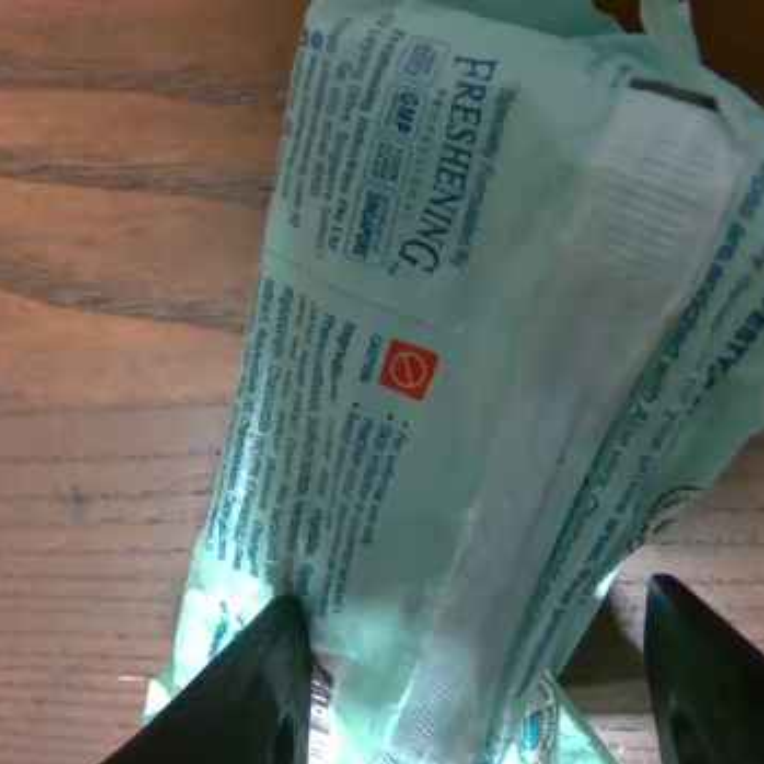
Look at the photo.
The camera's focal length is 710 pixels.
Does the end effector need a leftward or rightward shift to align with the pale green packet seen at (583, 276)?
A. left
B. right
B.

